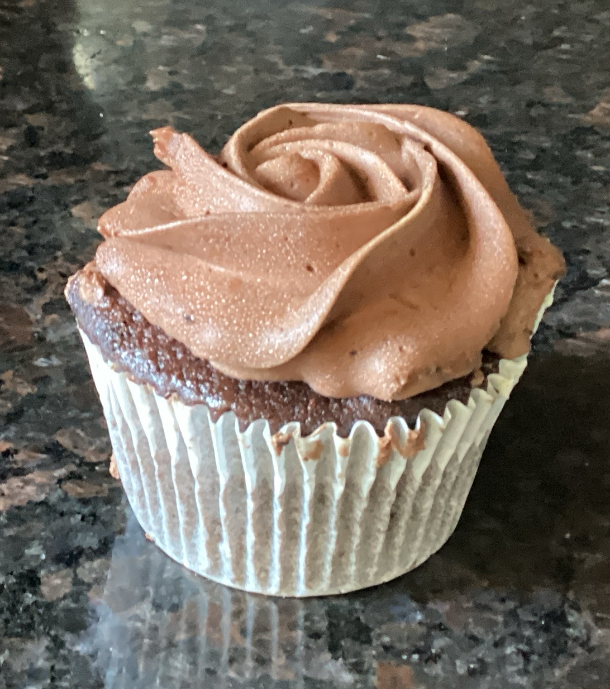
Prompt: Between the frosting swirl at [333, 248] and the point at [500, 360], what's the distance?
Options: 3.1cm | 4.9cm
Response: 3.1cm

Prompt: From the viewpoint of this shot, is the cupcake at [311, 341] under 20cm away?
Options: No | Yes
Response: Yes

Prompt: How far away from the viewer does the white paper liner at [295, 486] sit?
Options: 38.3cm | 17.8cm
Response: 17.8cm

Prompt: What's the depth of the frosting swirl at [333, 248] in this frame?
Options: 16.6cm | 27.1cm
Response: 16.6cm

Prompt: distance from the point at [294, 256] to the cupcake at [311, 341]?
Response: 1.3cm

